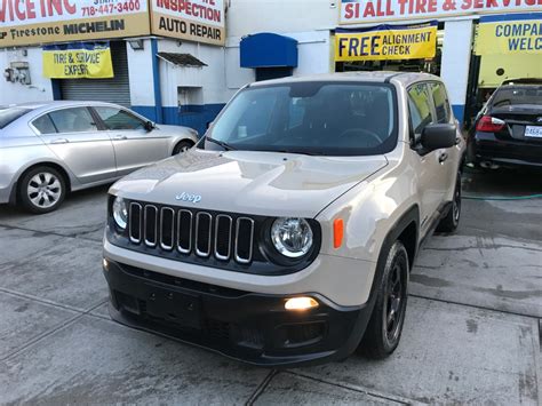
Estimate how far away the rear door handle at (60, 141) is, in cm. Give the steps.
Edges: (50, 141), (68, 141)
Real span ≈ 26.0 cm
Span in pixels = 68 - 50 = 18 px
Focal length ≈ 470 px
Distance = focal length · real span / span in pixels = 470 · 26.0 / 18 = 678.9 cm
